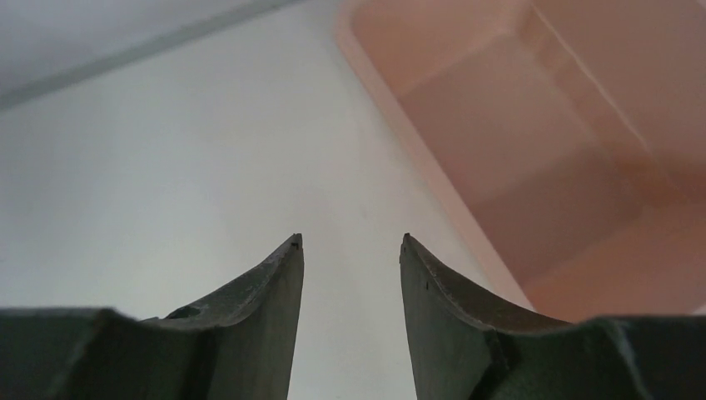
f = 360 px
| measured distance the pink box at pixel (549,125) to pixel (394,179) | 0.169 meters |
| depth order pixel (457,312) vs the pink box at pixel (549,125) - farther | the pink box at pixel (549,125) |
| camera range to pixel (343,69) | 0.401 meters |
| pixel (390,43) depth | 0.319 meters |
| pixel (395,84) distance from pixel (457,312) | 0.343 meters |
